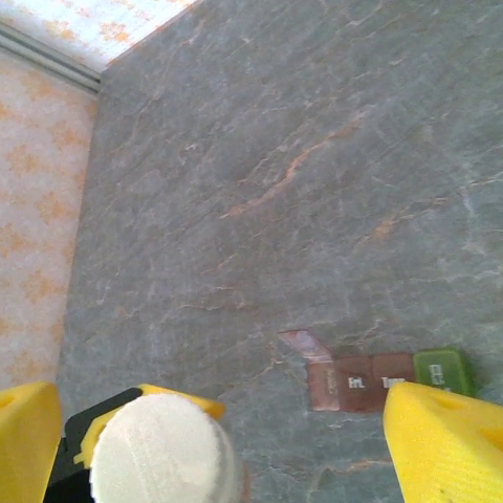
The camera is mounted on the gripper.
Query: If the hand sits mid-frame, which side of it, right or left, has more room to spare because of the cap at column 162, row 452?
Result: right
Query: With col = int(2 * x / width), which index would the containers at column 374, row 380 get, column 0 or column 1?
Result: column 1
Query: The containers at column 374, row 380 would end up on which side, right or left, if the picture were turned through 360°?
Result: right
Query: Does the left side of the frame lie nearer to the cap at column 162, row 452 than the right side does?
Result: yes
